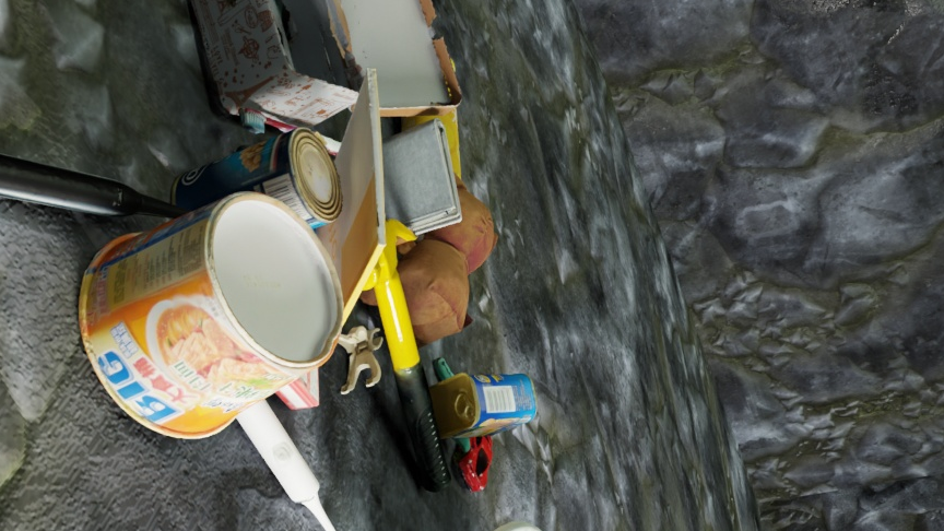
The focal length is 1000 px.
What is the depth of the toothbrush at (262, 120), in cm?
89.9
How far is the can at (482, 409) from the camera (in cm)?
104.1
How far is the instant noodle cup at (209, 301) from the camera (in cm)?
66.0
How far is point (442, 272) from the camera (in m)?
0.997
